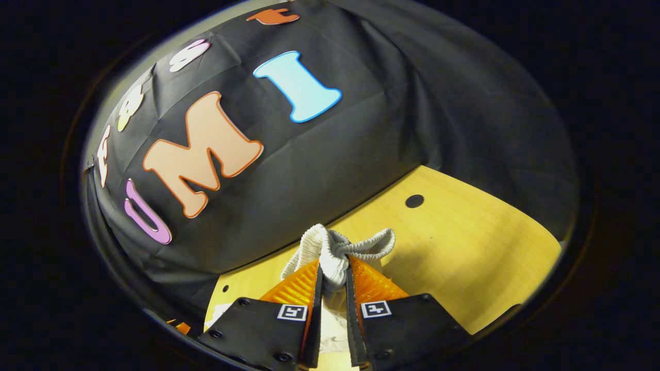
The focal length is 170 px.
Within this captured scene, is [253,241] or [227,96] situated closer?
[227,96]

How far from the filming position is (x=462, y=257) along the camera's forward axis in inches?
6.26

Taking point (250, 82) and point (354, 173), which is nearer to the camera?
point (250, 82)

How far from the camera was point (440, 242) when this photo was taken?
0.674 feet

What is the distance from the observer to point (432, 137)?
44.6 cm

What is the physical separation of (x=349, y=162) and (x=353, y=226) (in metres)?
0.17

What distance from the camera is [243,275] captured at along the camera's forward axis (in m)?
0.39

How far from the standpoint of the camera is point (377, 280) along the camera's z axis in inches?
3.65

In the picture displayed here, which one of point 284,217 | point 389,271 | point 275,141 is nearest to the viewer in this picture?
point 389,271

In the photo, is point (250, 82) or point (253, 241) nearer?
point (250, 82)

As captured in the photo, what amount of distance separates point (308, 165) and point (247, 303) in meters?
0.31

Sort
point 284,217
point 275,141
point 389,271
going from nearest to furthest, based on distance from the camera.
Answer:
point 389,271, point 275,141, point 284,217

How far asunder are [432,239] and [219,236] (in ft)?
1.59

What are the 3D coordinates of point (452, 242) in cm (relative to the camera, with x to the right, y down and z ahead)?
(18.6, 9.2, 18.9)

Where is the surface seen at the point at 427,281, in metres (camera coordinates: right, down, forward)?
(0.133, 0.144, 0.165)

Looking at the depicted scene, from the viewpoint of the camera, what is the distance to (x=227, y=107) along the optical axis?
0.797 ft

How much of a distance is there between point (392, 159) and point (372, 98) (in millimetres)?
186

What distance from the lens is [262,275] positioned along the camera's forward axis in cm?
36.3

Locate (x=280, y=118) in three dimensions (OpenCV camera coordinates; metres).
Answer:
(-0.099, -0.160, 0.288)

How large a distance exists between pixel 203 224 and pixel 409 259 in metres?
0.46

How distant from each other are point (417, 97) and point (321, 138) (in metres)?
0.36

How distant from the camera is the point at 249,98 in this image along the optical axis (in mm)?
251

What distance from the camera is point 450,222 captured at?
0.22 metres
